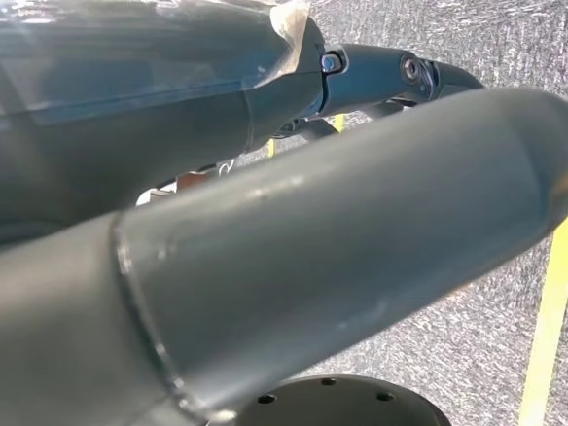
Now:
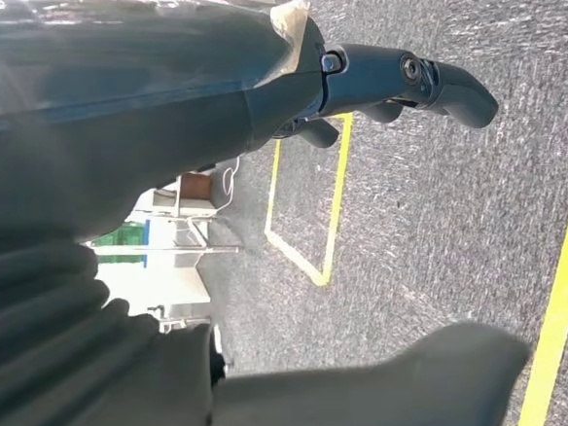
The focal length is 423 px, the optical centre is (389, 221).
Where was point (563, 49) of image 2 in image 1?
[550, 10]
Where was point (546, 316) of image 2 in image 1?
[546, 277]
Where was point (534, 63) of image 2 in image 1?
[521, 28]
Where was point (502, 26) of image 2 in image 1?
out of view
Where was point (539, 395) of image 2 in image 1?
[544, 355]
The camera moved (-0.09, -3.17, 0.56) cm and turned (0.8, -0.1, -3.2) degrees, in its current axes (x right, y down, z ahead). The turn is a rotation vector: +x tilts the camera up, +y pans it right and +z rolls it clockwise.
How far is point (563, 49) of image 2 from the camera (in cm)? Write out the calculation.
Match in image 1: (550, 10)
Lens distortion: small
Without the rotation = (550, 10) rotated by (-0.8, 0.1, 3.2) degrees = (561, 26)
Disparity in y = 26 - 49 = -23 px
Pixels from centre = 26 - 221 = -195 px
Depth = (focal length * move down - pixels from centre * move ahead) / disparity = (423 * (-3.17) - (-195) * 0.56) / (-23) = (-1340.91 - (-109.2)) / (-23) = -1231.71 / (-23) = 53.6 cm
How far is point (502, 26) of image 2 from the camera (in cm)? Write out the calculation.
Match in image 1: out of view, so can't triangulate
Depth: about 61.4 cm
